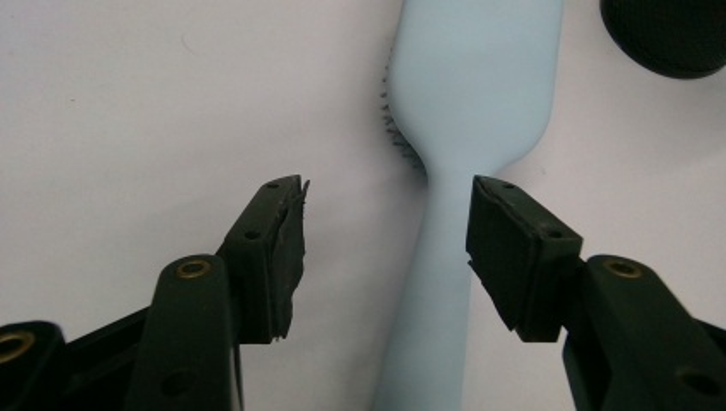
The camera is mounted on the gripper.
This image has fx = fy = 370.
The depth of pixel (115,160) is 16.1 cm.
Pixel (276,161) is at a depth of 17.0 cm.
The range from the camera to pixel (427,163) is 14.7 cm.
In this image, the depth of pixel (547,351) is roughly 16.1 cm.
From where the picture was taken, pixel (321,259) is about 16.0 cm away.
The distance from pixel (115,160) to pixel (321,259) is 10.0 cm.
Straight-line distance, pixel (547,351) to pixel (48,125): 24.0 cm.
